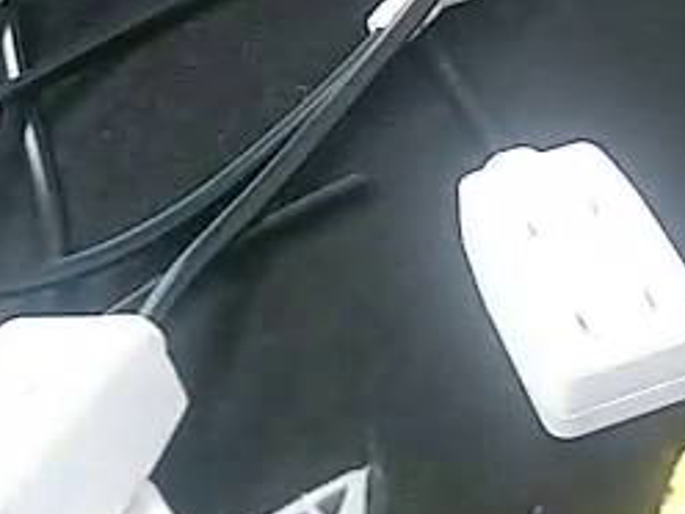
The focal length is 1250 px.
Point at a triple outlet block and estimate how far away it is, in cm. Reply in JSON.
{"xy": [586, 286], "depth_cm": 20.5}
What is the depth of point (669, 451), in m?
0.212
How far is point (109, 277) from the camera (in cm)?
23.0
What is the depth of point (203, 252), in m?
0.222
